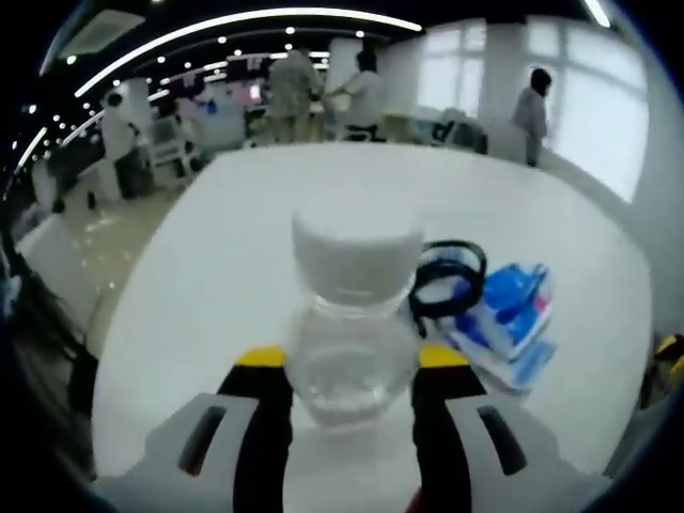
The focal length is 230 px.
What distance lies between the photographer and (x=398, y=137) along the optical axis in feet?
8.984

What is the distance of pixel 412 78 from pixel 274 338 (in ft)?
16.767

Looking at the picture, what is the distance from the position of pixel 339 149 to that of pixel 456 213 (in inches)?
20.58

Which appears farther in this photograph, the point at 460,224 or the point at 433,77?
the point at 433,77

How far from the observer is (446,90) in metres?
2.820

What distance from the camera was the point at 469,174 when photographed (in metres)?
0.693

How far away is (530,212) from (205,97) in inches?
136.99

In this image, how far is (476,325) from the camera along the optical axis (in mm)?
201

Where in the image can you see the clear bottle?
(353, 322)

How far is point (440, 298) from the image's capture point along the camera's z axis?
25.2 centimetres

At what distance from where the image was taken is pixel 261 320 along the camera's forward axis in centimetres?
22.0

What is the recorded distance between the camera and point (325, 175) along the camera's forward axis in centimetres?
54.4

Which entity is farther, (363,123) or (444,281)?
(363,123)

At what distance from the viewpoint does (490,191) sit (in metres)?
0.584

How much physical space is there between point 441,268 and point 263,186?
1.382 feet

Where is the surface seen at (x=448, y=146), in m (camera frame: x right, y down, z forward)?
(0.963, -1.036, 1.911)

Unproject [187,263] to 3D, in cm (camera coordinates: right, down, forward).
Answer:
(-24.1, 1.6, 27.4)
